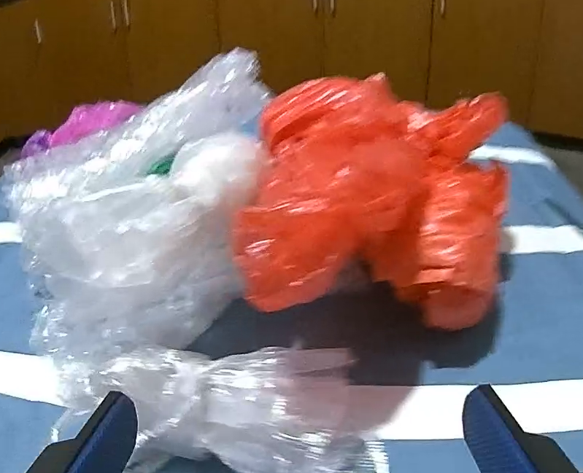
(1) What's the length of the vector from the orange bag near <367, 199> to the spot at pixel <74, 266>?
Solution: 4.3 inches
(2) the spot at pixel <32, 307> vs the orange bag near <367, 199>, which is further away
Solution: the spot at pixel <32, 307>
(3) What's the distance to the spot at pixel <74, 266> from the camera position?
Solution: 6.1 inches
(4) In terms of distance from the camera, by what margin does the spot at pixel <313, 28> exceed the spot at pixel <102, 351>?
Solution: 50.5 inches
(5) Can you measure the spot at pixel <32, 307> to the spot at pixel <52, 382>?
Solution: 2.6 inches
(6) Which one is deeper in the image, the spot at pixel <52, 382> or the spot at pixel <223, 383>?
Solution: the spot at pixel <52, 382>
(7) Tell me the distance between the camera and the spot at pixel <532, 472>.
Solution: 2.7 inches
